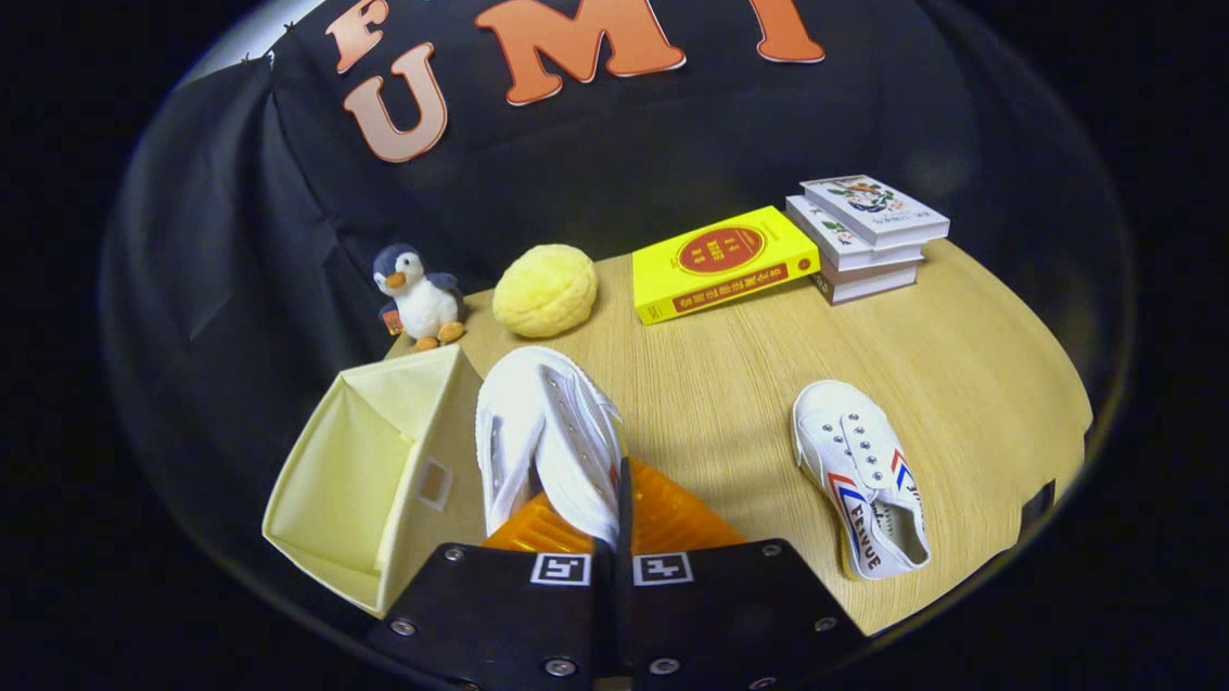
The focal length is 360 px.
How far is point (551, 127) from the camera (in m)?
0.608
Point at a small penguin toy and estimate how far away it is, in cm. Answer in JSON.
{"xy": [429, 302], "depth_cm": 59.4}
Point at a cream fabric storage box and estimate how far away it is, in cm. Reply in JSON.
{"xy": [375, 499], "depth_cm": 29.3}
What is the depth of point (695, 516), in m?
0.091
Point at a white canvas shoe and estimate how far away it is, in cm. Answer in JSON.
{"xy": [847, 448], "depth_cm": 21.2}
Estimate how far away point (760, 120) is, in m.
0.541
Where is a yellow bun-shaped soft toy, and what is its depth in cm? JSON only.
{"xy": [543, 293], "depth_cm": 48.3}
